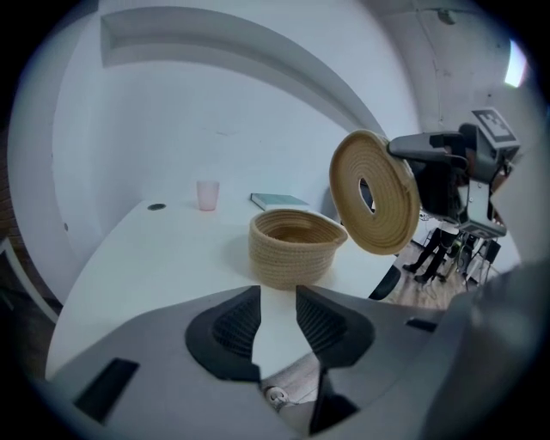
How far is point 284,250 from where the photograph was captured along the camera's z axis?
6.77 inches

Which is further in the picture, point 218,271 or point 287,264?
point 218,271

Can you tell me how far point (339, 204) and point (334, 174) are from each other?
68mm

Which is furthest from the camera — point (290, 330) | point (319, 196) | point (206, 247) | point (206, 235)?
point (319, 196)

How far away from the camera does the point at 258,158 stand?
1.898ft

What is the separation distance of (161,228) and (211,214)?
6.45 inches

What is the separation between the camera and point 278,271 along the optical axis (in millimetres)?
186

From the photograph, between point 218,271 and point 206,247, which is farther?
point 206,247

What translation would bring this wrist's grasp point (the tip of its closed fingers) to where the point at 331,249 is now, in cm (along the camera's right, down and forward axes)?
(8.3, -0.4, 9.2)

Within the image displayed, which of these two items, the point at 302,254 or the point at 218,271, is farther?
the point at 218,271

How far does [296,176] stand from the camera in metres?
0.735

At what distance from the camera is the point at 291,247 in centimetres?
17.0

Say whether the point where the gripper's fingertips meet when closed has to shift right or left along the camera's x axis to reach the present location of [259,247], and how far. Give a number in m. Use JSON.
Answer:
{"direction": "left", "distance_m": 0.033}

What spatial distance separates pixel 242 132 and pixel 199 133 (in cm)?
18.0

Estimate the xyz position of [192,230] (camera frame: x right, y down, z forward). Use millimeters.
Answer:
(-215, 28, 300)

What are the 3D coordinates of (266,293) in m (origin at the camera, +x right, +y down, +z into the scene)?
(-0.015, 0.117, 0.189)

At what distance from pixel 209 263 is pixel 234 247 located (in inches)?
2.79

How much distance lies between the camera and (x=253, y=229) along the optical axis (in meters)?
0.190

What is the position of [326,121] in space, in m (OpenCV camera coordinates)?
(0.318, -0.619, 0.670)

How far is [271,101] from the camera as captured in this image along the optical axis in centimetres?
47.9

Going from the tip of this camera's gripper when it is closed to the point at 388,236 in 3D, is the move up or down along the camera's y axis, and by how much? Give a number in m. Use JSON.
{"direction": "up", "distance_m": 0.025}

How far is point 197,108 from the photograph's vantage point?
360 millimetres

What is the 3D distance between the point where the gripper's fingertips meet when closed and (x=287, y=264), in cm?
7.2

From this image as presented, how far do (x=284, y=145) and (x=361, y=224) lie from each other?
0.567m

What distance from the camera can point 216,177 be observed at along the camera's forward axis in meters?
0.522

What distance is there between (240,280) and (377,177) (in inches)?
11.24

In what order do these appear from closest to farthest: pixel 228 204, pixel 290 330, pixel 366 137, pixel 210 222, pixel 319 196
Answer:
pixel 290 330
pixel 366 137
pixel 210 222
pixel 228 204
pixel 319 196
